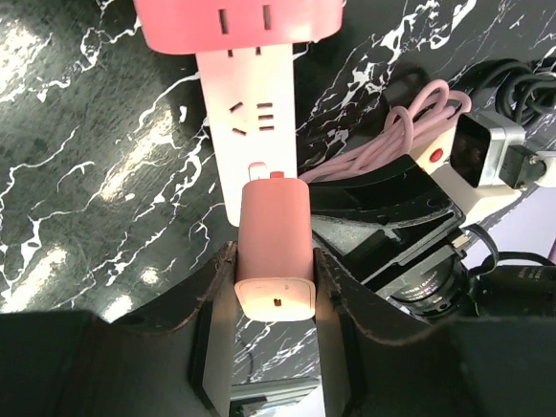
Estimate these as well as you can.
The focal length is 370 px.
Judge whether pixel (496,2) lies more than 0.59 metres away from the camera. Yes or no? No
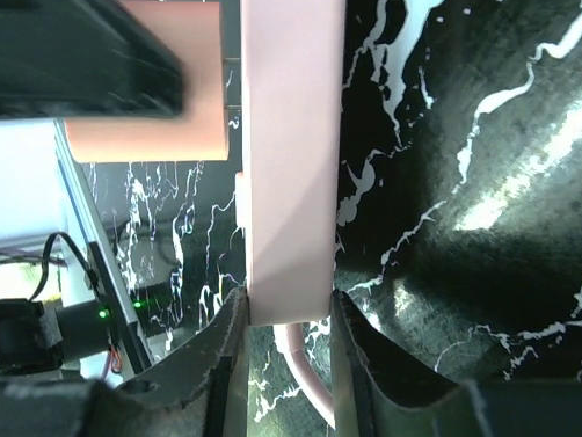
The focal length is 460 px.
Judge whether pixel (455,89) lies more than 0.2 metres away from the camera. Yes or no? No
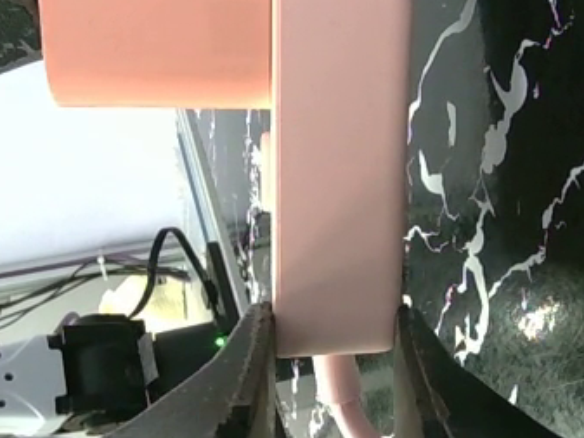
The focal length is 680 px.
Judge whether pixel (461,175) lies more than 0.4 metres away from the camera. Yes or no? No
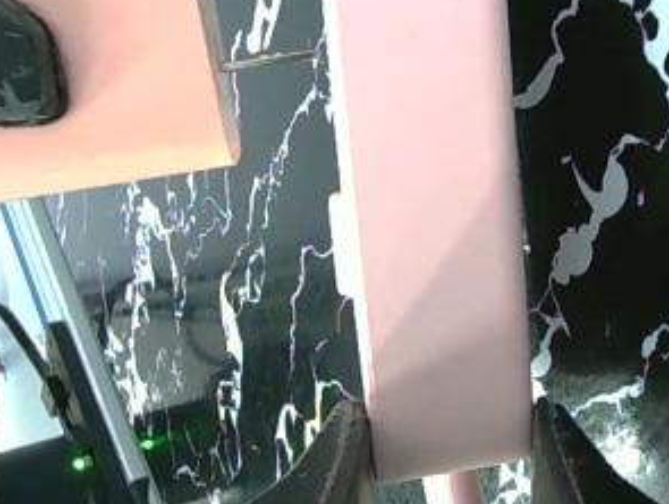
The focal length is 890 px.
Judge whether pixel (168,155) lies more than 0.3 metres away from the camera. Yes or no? No
